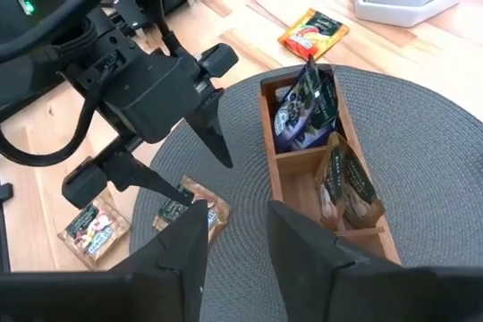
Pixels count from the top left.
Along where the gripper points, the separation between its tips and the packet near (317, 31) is 33.1 centimeters.
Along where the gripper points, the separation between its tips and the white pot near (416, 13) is 28.4 centimeters.
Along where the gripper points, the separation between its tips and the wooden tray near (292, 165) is 16.0 centimeters.
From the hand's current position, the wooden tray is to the right.
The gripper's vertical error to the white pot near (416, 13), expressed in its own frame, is 10.2 centimeters up.
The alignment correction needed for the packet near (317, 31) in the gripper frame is 13.0 centimeters right and 8.5 centimeters up.
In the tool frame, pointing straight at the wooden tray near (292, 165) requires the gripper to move down.
